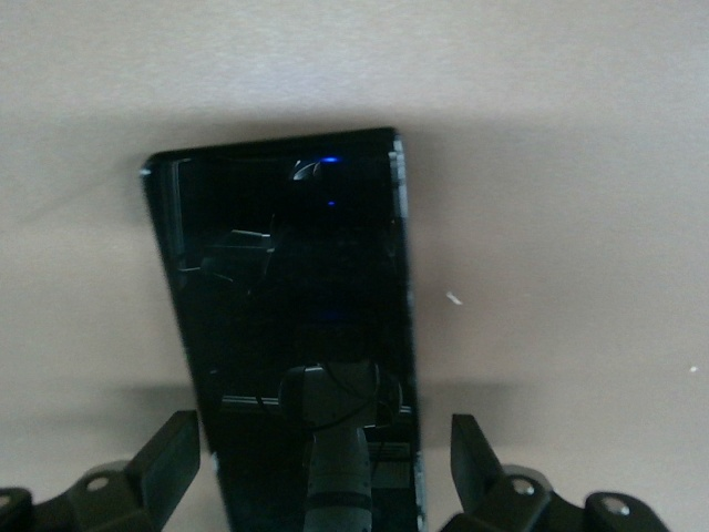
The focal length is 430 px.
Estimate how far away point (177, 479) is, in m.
0.133
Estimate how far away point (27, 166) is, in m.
0.123
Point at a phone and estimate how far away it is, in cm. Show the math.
Position in the image: (281, 233)
Edge pixels: (185, 351), (411, 328)
Apparent span = √((411 − 185)² + (351 − 328)²) = 227 px
Actual span ≈ 7.0 cm
Depth = focal length × actual span / apparent span = 430 × 7.0 / 227 = 13.3 cm
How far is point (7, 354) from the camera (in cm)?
14.2
